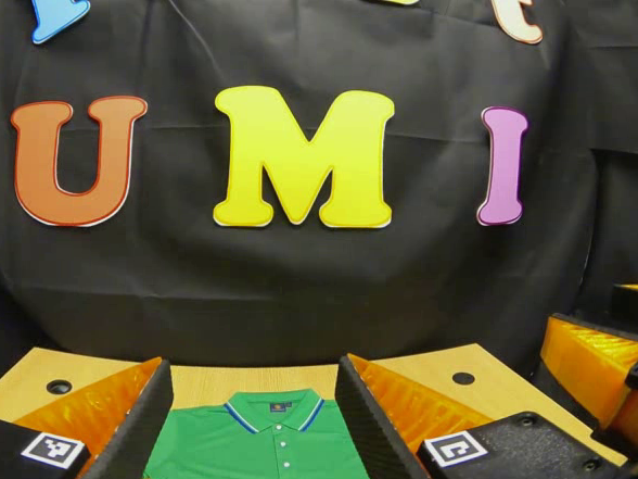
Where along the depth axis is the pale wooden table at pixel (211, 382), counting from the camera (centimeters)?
I'd estimate 58.3 cm.
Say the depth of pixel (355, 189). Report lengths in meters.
About 0.659 m.
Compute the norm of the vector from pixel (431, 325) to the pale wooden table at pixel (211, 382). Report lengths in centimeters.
Close to 50.0 cm.
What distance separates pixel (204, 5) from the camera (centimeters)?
Maybe 55.0 cm.
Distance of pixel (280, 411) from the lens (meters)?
About 0.514 m from the camera.
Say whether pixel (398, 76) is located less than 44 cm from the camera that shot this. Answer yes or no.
No.
